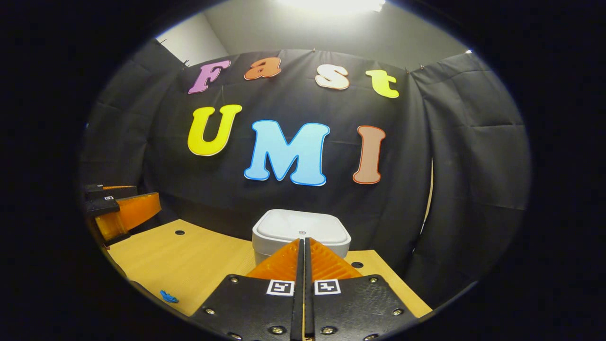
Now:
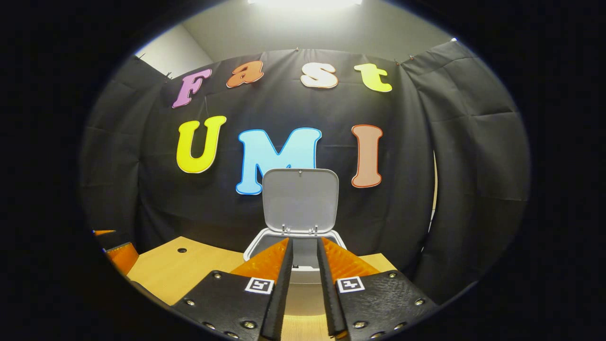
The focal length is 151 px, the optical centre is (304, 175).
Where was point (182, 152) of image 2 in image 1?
[194, 135]
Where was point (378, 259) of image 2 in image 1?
[371, 255]
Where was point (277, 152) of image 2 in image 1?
[287, 143]
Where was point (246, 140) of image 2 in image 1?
[259, 129]
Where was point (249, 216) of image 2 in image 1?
[253, 201]
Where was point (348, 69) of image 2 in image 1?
[359, 74]
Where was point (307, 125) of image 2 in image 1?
[317, 121]
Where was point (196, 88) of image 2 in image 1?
[214, 77]
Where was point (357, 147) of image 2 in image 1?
[361, 146]
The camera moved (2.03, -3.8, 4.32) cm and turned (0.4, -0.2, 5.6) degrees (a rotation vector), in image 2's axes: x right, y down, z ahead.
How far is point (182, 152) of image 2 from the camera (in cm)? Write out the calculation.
Same point in image 1: (194, 135)
Lens distortion: too large to triangulate
Depth by eye ≈ 55.0 cm
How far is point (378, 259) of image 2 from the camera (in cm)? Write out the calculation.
Same point in image 1: (371, 255)
Lens distortion: too large to triangulate
Depth by eye ≈ 56.5 cm
